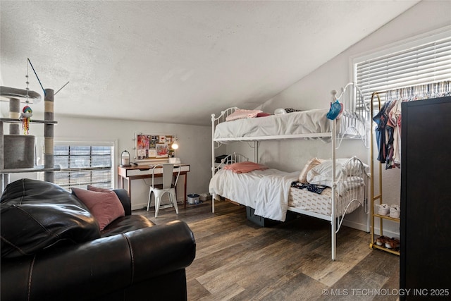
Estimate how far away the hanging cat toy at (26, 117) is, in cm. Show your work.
Edge pixels: (29, 105), (23, 133)
Actual size ≈ 19.7 cm
Size in the image = √((29 - 23)² + (133 - 105)²) = 29 px
Focal length ≈ 220 px
Depth = focal length × actual size / size in the image = 220 × 19.7 / 29 = 149.4 cm
